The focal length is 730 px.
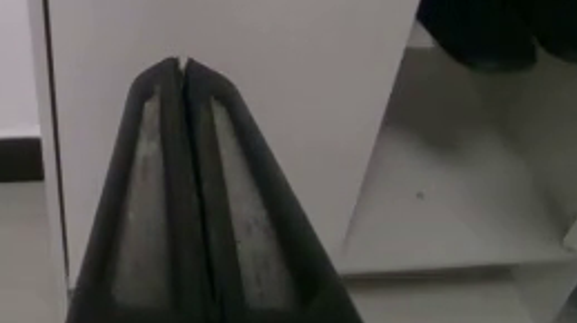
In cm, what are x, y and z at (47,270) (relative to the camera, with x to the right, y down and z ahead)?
(-27.9, 12.9, 82.4)

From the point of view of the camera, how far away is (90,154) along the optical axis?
52.8cm

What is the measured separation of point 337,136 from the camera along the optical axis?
592 mm

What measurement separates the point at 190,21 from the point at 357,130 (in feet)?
0.583

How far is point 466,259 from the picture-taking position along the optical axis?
2.509 ft

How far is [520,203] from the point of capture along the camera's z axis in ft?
2.706

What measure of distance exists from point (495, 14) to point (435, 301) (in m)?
0.353

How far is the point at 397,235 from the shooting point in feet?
2.529

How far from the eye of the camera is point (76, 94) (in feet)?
1.590

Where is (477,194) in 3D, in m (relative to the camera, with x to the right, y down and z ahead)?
(0.190, 0.033, 0.825)

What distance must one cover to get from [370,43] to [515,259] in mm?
338

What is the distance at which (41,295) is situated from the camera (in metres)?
0.805

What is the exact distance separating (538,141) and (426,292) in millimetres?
201

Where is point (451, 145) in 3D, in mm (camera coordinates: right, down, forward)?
(173, -19, 868)

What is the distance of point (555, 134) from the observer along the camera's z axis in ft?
2.657

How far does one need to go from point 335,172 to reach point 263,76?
0.433 feet

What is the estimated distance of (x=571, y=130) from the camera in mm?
784

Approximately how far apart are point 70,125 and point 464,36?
322 mm
